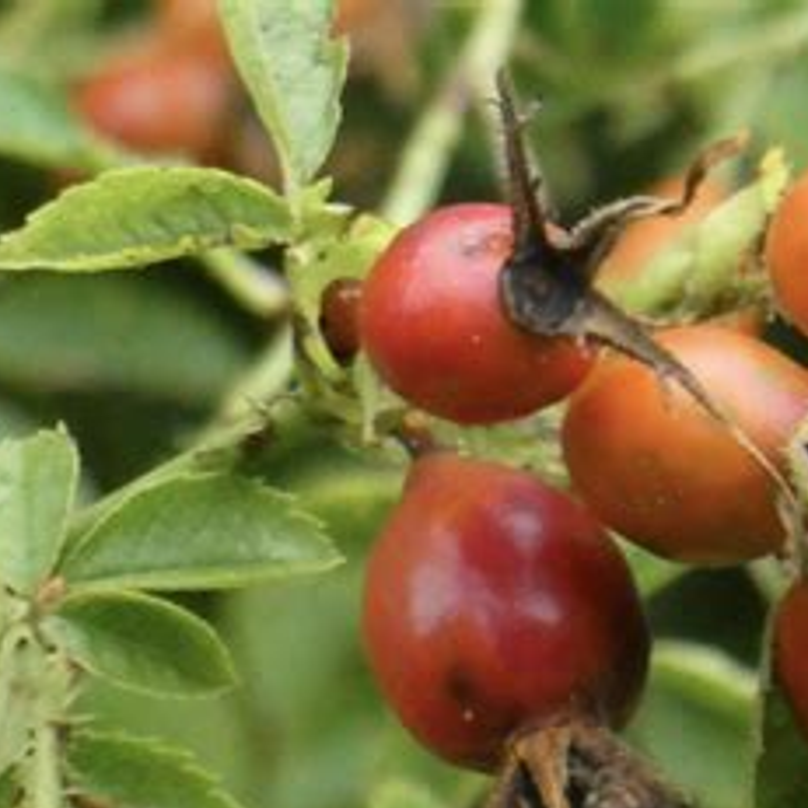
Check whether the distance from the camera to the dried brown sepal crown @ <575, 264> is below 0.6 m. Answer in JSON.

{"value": true}

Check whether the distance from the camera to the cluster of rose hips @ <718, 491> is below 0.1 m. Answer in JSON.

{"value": false}

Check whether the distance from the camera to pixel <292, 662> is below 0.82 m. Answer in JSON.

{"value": true}

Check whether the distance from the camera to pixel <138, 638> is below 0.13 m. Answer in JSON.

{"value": false}

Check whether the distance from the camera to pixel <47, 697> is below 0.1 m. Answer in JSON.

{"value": false}

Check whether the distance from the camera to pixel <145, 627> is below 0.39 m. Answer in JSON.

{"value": true}

